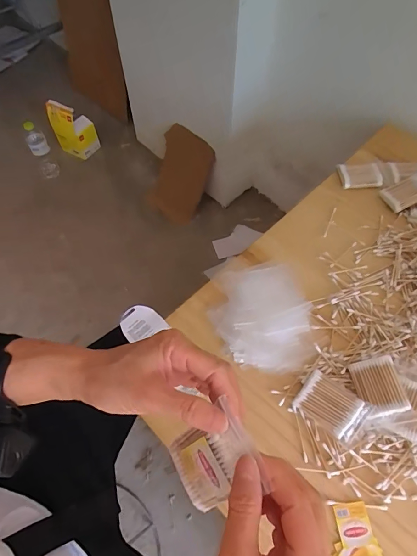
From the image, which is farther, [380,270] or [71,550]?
[380,270]

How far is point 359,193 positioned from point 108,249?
798 mm

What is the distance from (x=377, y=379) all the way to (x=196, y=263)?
0.751 metres

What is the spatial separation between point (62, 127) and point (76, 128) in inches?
2.35

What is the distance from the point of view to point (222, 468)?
0.257 meters

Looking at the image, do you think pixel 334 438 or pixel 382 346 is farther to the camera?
pixel 382 346

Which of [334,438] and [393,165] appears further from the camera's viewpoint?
[393,165]

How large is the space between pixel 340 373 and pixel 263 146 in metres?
0.773

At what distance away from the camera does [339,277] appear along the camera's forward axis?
0.580 m

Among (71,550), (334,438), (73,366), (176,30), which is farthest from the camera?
(176,30)

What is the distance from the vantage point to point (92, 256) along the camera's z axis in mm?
1164

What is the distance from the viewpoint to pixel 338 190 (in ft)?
2.165

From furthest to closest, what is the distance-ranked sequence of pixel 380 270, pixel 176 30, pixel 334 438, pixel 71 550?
pixel 176 30 → pixel 380 270 → pixel 334 438 → pixel 71 550

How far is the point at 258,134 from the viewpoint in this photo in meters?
1.040

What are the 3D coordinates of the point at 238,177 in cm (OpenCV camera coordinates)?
(9.6, -32.3, 114.7)

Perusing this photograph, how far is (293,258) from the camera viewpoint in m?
0.592

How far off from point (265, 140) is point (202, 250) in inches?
15.23

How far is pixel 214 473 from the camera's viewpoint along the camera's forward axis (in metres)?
0.264

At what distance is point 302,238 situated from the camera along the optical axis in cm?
61.1

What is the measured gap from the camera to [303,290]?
0.566 meters

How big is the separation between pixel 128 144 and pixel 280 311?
103.5 cm

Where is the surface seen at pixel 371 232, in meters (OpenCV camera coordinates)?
(0.282, -0.079, 0.620)

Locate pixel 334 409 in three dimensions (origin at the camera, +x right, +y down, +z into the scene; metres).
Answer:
(0.164, 0.171, 0.471)
